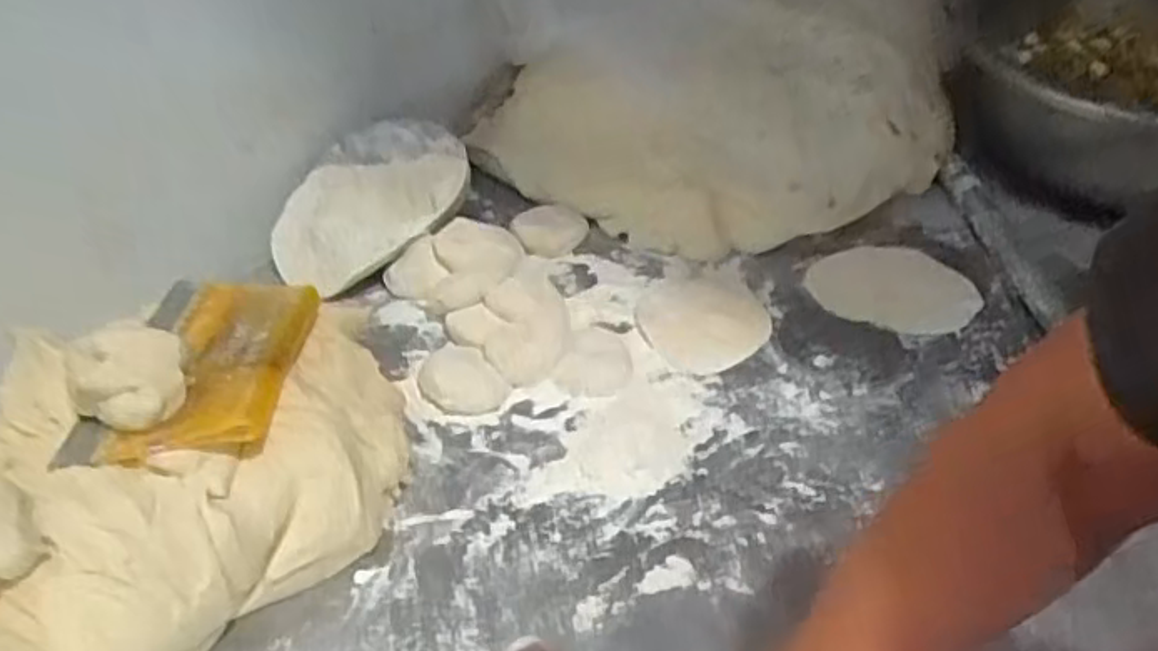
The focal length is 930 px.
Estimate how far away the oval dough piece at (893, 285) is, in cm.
82.2
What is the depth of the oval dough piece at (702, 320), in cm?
76.7
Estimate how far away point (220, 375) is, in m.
0.599
